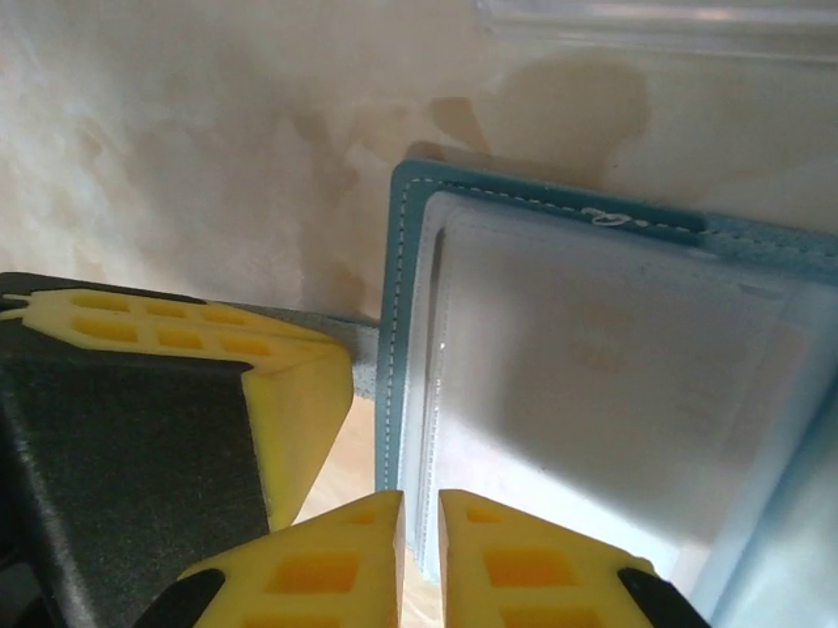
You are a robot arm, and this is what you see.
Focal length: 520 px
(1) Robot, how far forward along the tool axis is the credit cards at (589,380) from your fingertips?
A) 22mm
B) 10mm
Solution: B
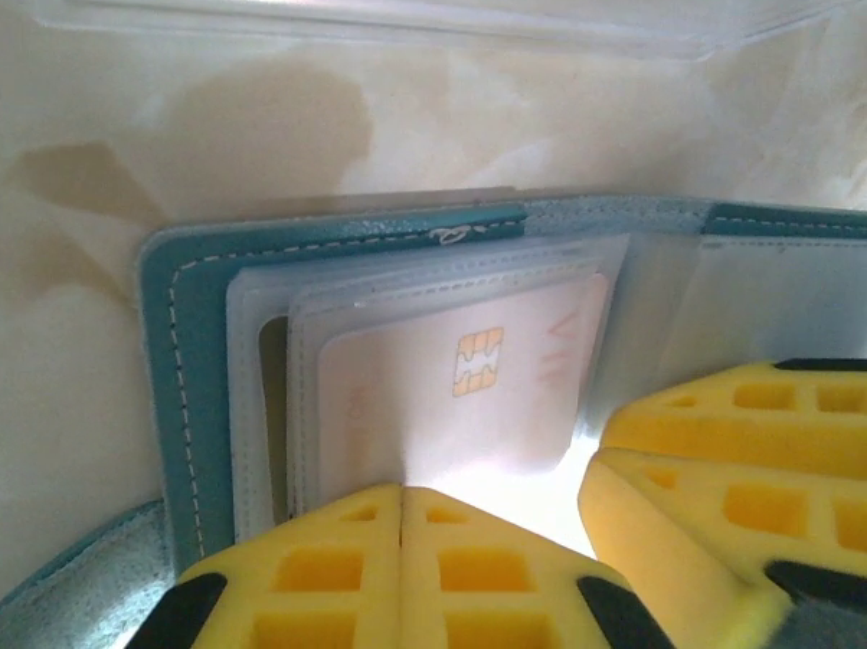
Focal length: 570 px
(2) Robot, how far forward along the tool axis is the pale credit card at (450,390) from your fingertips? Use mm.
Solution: 6mm
